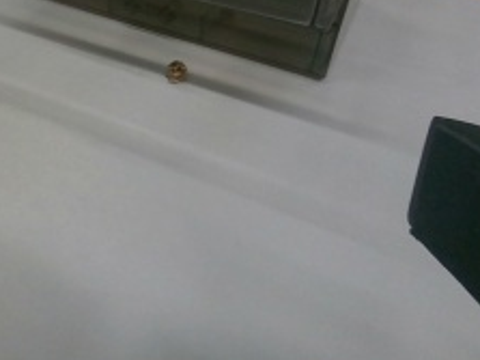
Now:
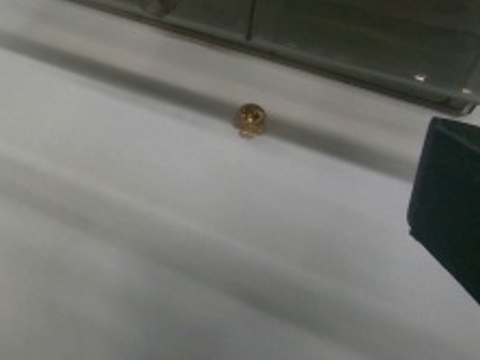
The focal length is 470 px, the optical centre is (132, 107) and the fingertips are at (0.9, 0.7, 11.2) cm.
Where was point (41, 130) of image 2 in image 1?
[34, 72]
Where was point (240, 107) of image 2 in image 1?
[169, 63]
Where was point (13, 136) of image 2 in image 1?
[15, 74]
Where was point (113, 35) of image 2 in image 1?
[91, 26]
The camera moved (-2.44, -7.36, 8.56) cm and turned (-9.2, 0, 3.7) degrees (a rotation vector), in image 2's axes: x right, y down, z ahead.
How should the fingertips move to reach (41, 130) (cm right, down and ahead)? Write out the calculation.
Same point in image 1: (34, 72)
Lens distortion: small
Without the rotation = (34, 72) rotated by (9.2, 0, -3.7) degrees = (27, 1)
Parallax in y = 1 − 130 = -129 px
Pixels from centre = 1 − 107 = -106 px
Depth = (focal length × move down − pixels from centre × move ahead) ÷ parallax = (470 × (-7.36) − (-106) × 8.56) ÷ (-129) = (-3459.2 − (-907.36)) ÷ (-129) = -2551.84 ÷ (-129) = 19.8 cm
Right of the camera = (x − centre x) × depth ÷ focal length = (41 − 132) × 19.8 ÷ 470 = -3.8 cm
Down from the camera = (y − centre y) × depth ÷ focal length = (130 − 107) × 19.8 ÷ 470 = 1.0 cm
Offset = (right, down, depth) − fingertips = (-3.8, 1.0, 19.8) − (0.9, 0.7, 11.2) = (-4.7, 0.3, 8.6) cm
If I closed now, would that point be between the fingertips? no
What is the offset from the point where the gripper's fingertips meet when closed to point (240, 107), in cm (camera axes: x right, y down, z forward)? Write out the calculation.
Same point in image 1: (169, 63)
Lens distortion: small
Without the rotation = (169, 63) rotated by (9.2, 0, -3.7) degrees = (165, -17)
Parallax in y = -17 − 107 = -124 px
Pixels from centre = -17 − 107 = -124 px
Depth = (focal length × move down − pixels from centre × move ahead) ÷ parallax = (470 × (-7.36) − (-124) × 8.56) ÷ (-124) = (-3459.2 − (-1061.44)) ÷ (-124) = -2397.76 ÷ (-124) = 19.3 cm
Right of the camera = (x − centre x) × depth ÷ focal length = (240 − 132) × 19.3 ÷ 470 = 4.4 cm
Down from the camera = (y − centre y) × depth ÷ focal length = (107 − 107) × 19.3 ÷ 470 = 0.0 cm
Offset = (right, down, depth) − fingertips = (4.4, 0.0, 19.3) − (0.9, 0.7, 11.2) = (3.5, -0.7, 8.1) cm
If I closed now, would that point be between the fingertips? no
